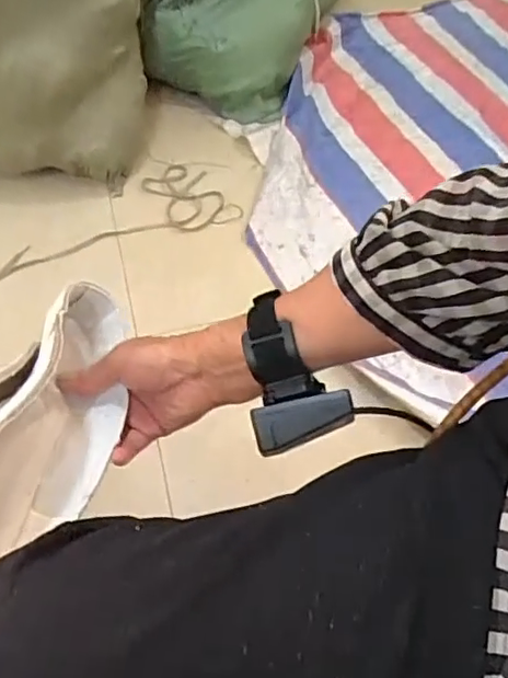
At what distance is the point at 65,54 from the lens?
86.5cm

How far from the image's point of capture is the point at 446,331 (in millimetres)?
379

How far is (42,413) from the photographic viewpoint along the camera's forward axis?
0.453m

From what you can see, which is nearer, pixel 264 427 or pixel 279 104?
pixel 264 427

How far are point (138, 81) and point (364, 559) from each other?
36.54 inches

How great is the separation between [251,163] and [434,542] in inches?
33.39

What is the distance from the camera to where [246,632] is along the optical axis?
0.850 ft

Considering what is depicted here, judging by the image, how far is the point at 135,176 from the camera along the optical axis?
3.393ft

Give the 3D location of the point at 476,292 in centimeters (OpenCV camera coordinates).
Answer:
(12.3, -2.6, 34.9)

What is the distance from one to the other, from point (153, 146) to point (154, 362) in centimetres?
72.5

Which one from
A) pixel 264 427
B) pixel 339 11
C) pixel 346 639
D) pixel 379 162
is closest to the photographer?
pixel 346 639

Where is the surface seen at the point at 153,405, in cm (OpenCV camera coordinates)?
(-7.4, 4.9, 46.8)

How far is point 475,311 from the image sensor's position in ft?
1.145

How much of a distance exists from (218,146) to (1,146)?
354 mm

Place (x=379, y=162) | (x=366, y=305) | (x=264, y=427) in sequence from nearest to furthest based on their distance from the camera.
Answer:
1. (x=366, y=305)
2. (x=264, y=427)
3. (x=379, y=162)

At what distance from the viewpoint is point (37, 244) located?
0.933 metres

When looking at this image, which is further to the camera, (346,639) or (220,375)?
(220,375)

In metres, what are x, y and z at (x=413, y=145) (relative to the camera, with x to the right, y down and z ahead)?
(0.279, -0.341, 1.087)

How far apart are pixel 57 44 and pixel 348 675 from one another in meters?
0.864

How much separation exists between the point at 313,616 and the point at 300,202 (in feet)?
2.649

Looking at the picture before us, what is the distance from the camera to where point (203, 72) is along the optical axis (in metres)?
1.082

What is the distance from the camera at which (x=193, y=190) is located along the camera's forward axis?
1.017 metres
